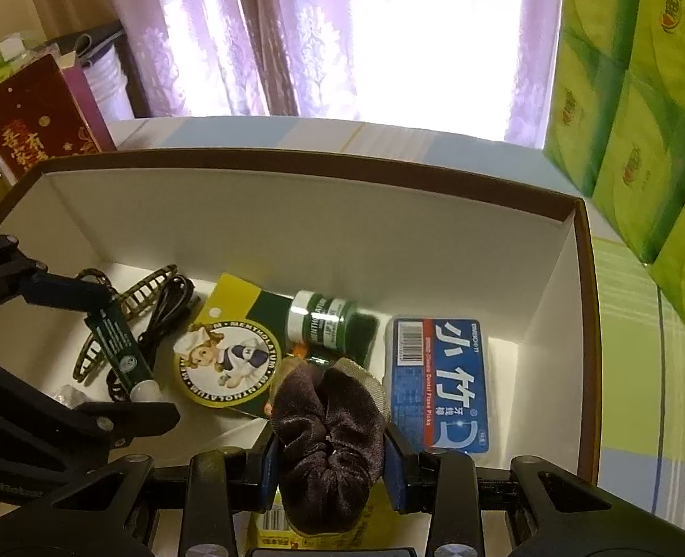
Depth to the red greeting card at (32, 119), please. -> From the lens, the red greeting card at (32, 119) is about 30.7 centimeters away.
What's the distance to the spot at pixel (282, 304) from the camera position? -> The estimated depth of the spot at pixel (282, 304) from the camera is 26.9 centimeters.
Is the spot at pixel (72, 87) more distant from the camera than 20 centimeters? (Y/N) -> Y
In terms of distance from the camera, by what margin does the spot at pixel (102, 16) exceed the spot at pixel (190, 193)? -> The depth gap between the spot at pixel (190, 193) and the farther spot at pixel (102, 16) is 92.5 centimeters.
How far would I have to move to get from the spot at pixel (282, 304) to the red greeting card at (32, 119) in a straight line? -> The segment joining the spot at pixel (282, 304) and the red greeting card at (32, 119) has a length of 31.6 centimeters.
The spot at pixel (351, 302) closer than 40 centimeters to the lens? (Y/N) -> Y
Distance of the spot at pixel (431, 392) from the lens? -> From the lens, the spot at pixel (431, 392) is about 19.7 centimeters away.
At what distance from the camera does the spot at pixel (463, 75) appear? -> The range from the camera to the spot at pixel (463, 75) is 109.1 centimeters.
